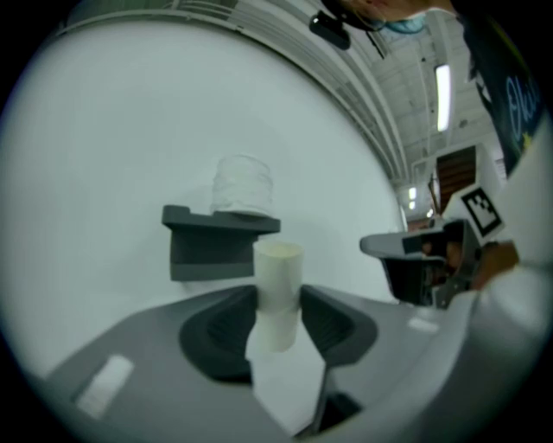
Prompt: Looking at this photo, what's the depth of pixel [265, 105]? (in centimetres) A rough figure will do.
Response: ~38 centimetres

Prompt: Pixel [355, 186] vs pixel [272, 171]: how much deeper into the scene is the first? (in centimetres) A rough figure will do.
Response: ~29 centimetres

Prompt: Please tell me the depth of pixel [309, 300] as seen from the camera. (in centimetres) A rough figure will do.
Response: ~9 centimetres

Prompt: Distance from camera to pixel [356, 248]: does it exceed 120 centimetres?
Response: No

Prompt: I want to know how far pixel [223, 227] is from the camera. (in centimetres) A rough figure will do.
Response: ~16 centimetres

Prompt: distance camera pixel [335, 245]
(in centimetres) A rough figure will do.
Response: ~42 centimetres

Prompt: Not the pixel distance, the real one: how far is pixel [355, 186] from pixel [335, 245]? (in centimetres) A rough figure will do.
Response: ~40 centimetres

